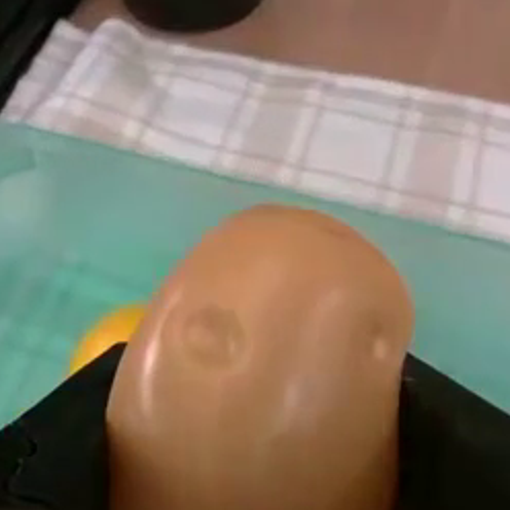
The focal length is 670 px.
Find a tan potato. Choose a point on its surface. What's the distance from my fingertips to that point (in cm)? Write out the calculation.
Where the fingertips would meet: pixel (253, 375), depth ~ 11.0 cm
Tan potato: pixel (256, 391), depth ~ 7.9 cm
Ahead = object depth - fingertip depth = 7.9 - 11.0 = -3.1 cm
Right of the fingertips ~ -0.2 cm
Down from the fingertips ~ -0.3 cm
Distance = sqrt(ahead**2 + right**2 + down**2) = sqrt((-3.1)**2 + (-0.2)**2 + (-0.3)**2) = 3.1 cm
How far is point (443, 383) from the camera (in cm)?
8.7
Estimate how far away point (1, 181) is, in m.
0.24
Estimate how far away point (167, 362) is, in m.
0.08
